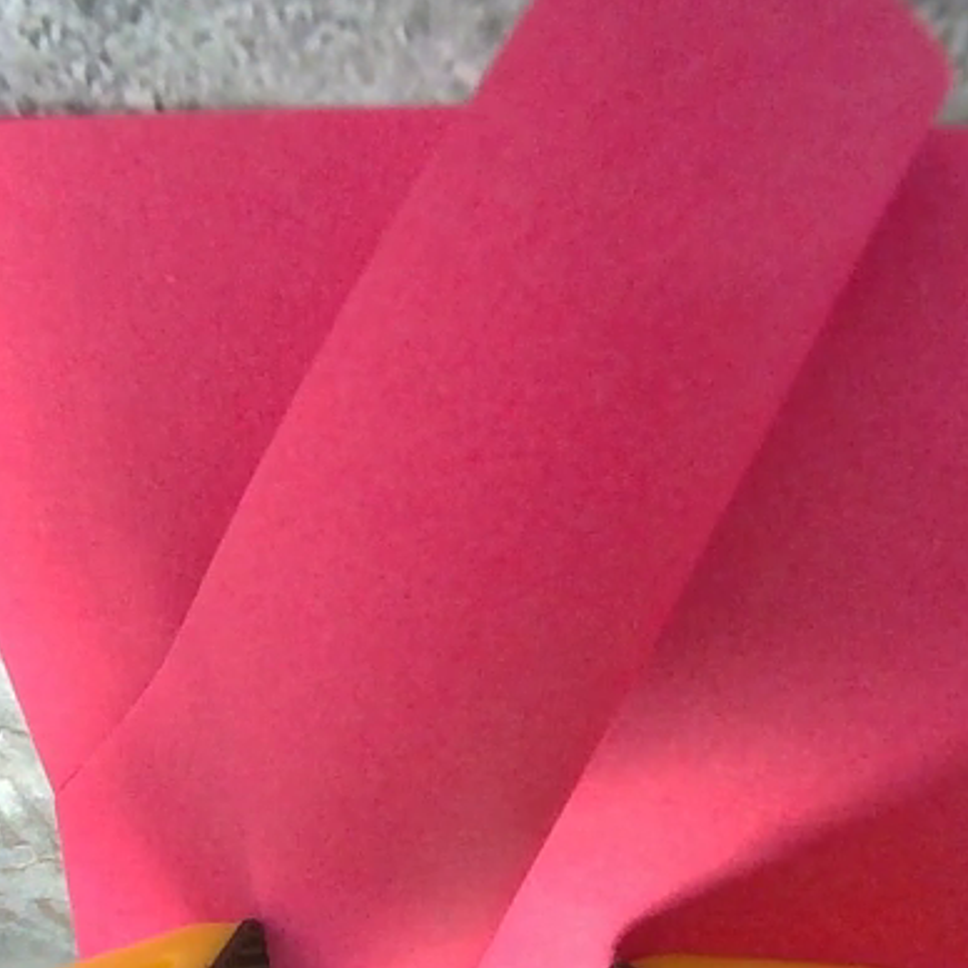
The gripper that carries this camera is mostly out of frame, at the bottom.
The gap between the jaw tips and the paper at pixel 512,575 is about 4 centimetres.
